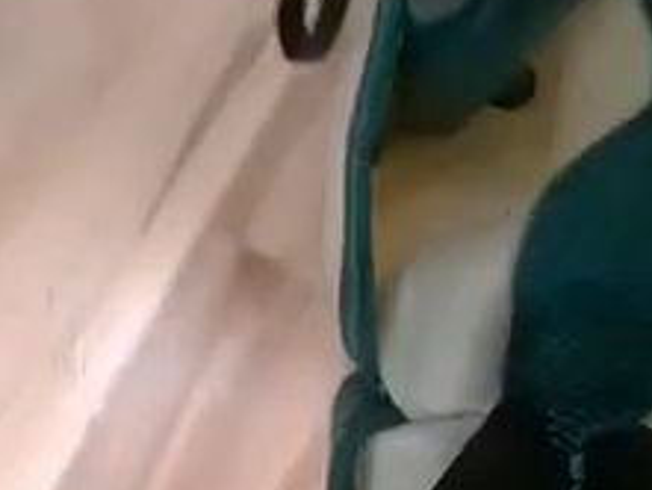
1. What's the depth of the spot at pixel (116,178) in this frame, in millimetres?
It's about 219 millimetres away.
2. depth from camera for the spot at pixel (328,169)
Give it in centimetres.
21.6 centimetres, roughly.
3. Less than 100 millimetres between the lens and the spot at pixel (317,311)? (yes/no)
no
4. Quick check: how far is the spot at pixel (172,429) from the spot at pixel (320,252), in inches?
I'd say 2.1 inches.
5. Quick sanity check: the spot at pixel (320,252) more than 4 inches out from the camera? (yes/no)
yes
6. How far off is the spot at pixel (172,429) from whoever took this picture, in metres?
Roughly 0.223 metres from the viewpoint.
